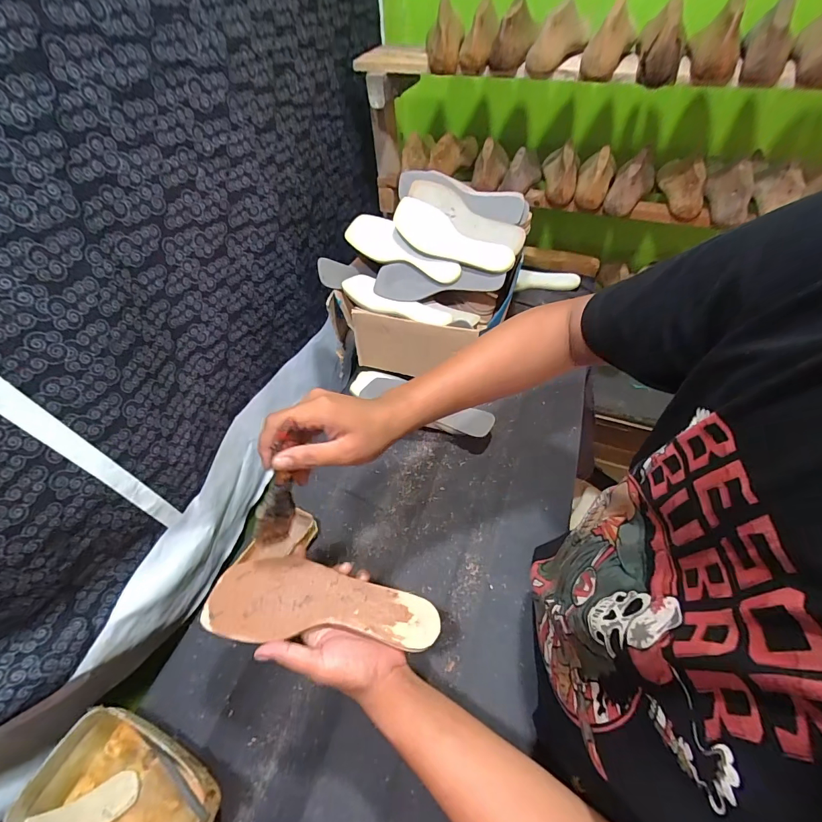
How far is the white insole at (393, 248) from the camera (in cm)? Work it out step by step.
Edges: (352, 221), (451, 284)
True size ≈ 22.5 cm
Size in pixels = √((451 - 352)² + (284 - 221)²) = 117 px
Focal length ≈ 390 px
Depth = focal length · true size / size in pixels = 390 · 22.5 / 117 = 75.0 cm
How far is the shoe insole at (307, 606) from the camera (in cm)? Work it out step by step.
Edges: (205, 603), (440, 616)
True size ≈ 24.6 cm
Size in pixels = √((440 - 205)² + (616 - 603)²) = 235 px
Depth = focal length · true size / size in pixels = 390 · 24.6 / 235 = 40.8 cm
